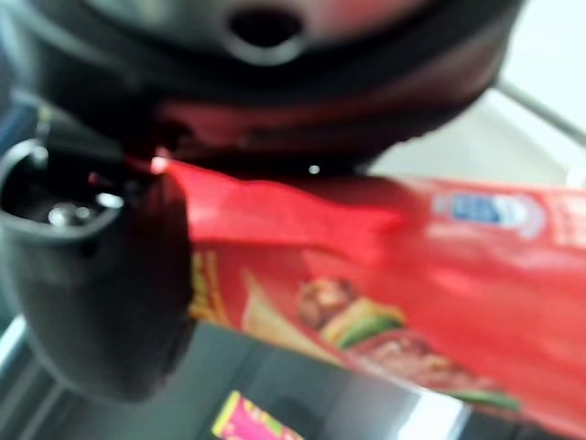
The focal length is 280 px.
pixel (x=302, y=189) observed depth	8.5 cm
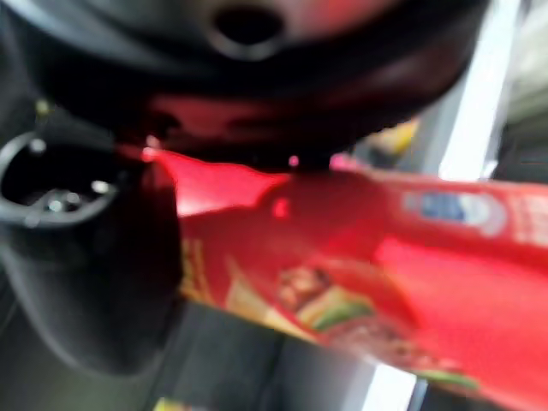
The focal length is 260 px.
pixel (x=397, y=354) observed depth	7.6 cm
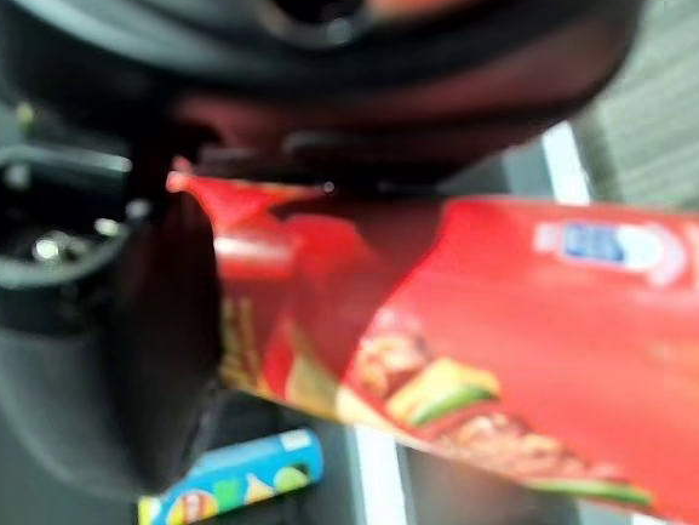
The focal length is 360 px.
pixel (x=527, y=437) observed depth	7.4 cm
